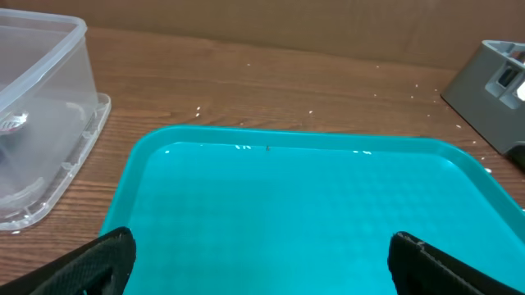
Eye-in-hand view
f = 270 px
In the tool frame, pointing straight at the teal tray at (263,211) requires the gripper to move down.
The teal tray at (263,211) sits 16 centimeters from the gripper's fingertips.
